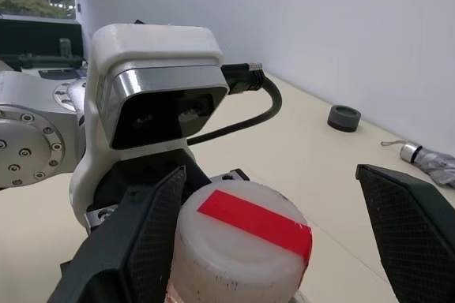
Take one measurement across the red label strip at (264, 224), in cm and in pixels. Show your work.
True span ≈ 3.6 cm
Opposite edges: (209, 196), (311, 248)
Span in the image = √((311 − 209)² + (248 − 196)²) = 114 px
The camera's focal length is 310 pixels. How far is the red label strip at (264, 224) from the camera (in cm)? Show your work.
Depth = focal length × true span ÷ span in the image = 310 × 3.6 ÷ 114 = 9.8 cm
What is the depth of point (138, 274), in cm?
6.3
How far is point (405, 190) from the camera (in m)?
0.077
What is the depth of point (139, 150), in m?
0.154
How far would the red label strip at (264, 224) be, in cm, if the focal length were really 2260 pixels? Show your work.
Depth = focal length × true span ÷ span in the image = 2260 × 3.6 ÷ 114 = 71.4 cm
